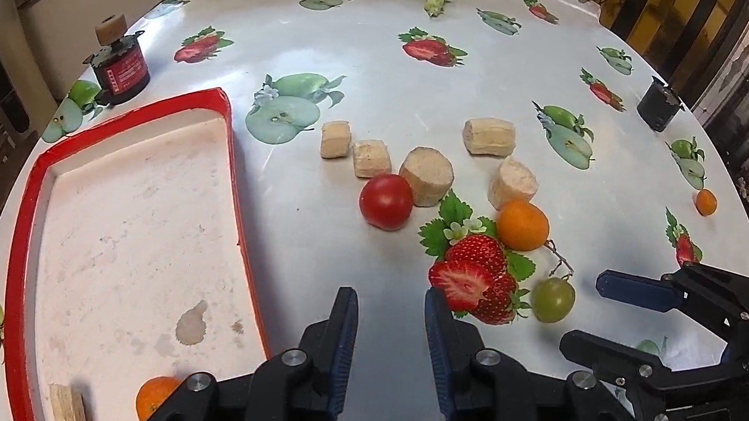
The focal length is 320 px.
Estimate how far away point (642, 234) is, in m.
0.23
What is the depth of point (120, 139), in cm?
19.4
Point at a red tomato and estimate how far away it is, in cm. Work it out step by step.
Pixel: (387, 193)
Opposite edges: (376, 226), (396, 174)
Size in the image = sqrt((396 - 376)^2 + (226 - 174)^2) = 56 px
Actual size ≈ 3.3 cm
Distance = focal length * actual size / size in the image = 320 * 3.3 / 56 = 18.9 cm
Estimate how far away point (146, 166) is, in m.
0.20
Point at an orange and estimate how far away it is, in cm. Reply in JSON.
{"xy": [520, 224], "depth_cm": 18.6}
